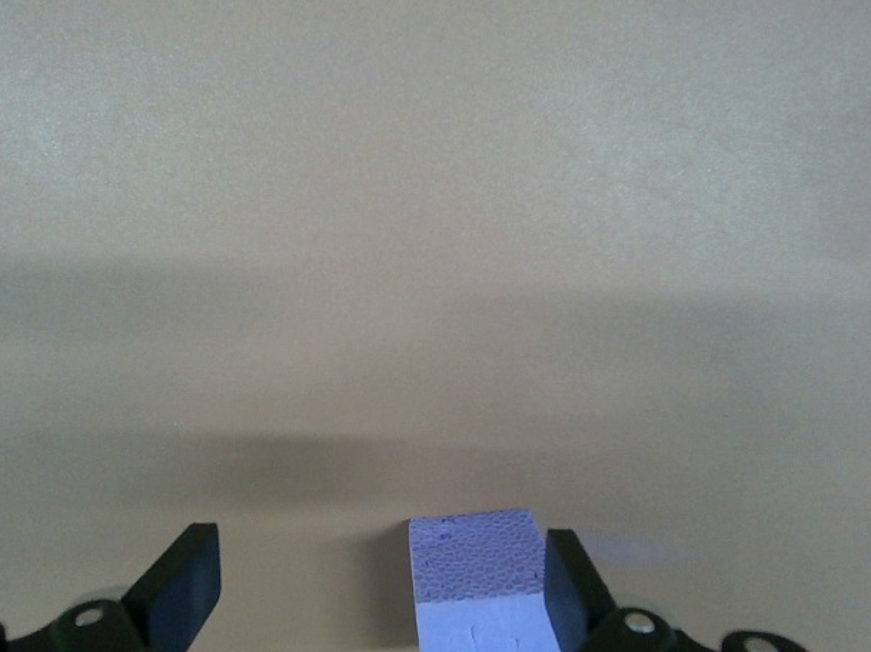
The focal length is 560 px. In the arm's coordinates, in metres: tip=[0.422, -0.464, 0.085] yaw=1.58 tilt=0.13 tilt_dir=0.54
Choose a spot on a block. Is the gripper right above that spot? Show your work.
Block: at (478, 598)
Going straight down, the gripper lands at: (382, 442)
Gap right in the picture ≈ 0.035 m
Gap up in the picture ≈ -0.041 m
Picture right, in the arm's axes = (cos(yaw), sin(yaw)) = (cos(1.58), sin(1.58)) = (-0.009, 1.000)
Picture up, in the arm's axes = (-sin(yaw), cos(yaw)) = (-1.000, -0.009)
Move = gap right * picture right + gap up * picture up = 0.035 * (-0.009, 1.000) + (-0.041) * (-1.000, -0.009) = (0.041, 0.035) m
Target = tip + move = (0.422, -0.464) + (0.041, 0.035) = (0.463, -0.429) m
Distance to move = sqrt(0.041^2 + 0.035^2) = 0.054 m
Lined up (within 0.02 m)? 0.054 >= 0.02, so no
